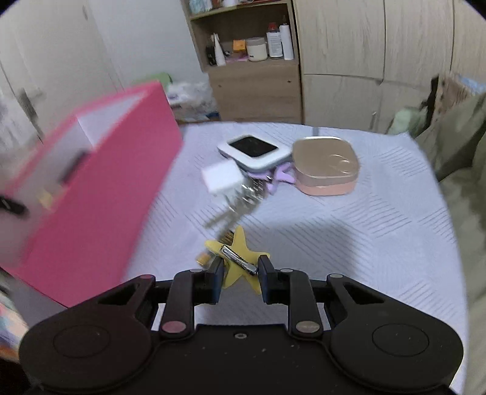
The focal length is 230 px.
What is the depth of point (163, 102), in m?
0.270
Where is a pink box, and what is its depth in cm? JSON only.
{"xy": [100, 194], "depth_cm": 18.9}
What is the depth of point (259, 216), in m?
0.219
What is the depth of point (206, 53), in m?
0.971
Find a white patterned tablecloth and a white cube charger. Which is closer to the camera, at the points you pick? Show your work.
White patterned tablecloth: at (349, 228), depth ≈ 19.0 cm
White cube charger: at (220, 178), depth ≈ 23.7 cm
Compare the depths: 19.0 < 23.7
Closer: white patterned tablecloth
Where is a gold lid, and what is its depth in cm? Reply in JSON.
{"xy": [325, 167], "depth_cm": 21.0}
